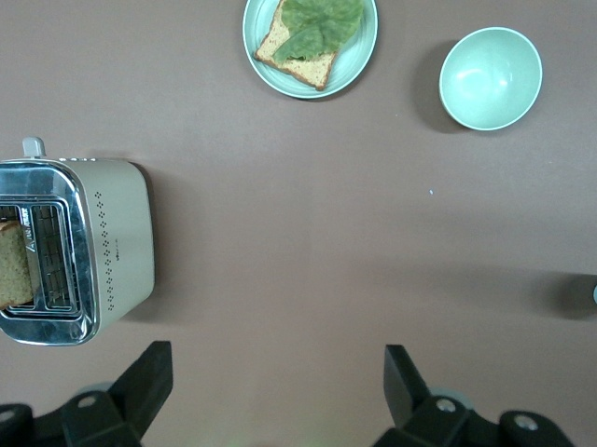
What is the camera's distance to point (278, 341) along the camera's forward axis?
0.653 m

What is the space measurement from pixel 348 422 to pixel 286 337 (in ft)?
0.663

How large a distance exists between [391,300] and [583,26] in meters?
0.495

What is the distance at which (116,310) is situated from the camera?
0.523 m

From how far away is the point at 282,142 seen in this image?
58.7cm

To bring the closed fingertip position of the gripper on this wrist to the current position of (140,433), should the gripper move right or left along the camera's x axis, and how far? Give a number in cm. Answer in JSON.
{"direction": "left", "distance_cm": 4.5}

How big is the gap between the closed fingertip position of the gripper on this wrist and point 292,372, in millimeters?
538

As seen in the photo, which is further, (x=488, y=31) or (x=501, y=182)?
(x=501, y=182)

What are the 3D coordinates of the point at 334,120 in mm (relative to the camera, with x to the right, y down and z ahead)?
(52, -170, 573)

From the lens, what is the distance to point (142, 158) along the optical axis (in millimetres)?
612

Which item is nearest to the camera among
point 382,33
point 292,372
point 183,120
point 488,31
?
point 488,31

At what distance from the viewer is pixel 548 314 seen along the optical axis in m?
0.598

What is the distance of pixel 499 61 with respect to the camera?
51.7cm

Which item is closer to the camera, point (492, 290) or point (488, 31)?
point (488, 31)

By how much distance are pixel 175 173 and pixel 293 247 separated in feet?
0.773

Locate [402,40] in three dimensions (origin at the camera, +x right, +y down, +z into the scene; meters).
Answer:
(0.153, -0.283, 0.542)

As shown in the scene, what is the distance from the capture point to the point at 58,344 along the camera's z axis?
50.1 cm

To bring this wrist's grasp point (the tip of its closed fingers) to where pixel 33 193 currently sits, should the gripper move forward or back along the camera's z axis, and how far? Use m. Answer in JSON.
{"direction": "forward", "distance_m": 0.285}

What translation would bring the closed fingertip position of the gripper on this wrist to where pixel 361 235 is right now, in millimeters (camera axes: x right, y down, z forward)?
(110, -50, 439)

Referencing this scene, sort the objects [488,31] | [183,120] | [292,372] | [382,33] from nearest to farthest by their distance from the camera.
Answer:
1. [488,31]
2. [382,33]
3. [183,120]
4. [292,372]

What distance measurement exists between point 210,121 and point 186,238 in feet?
0.673

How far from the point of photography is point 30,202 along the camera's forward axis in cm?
45.1

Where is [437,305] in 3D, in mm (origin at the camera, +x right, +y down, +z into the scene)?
(232, 134, 613)

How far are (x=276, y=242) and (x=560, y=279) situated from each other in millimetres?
471

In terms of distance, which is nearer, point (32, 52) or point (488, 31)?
point (488, 31)

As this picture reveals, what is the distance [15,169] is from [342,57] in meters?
0.470

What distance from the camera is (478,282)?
0.600 metres
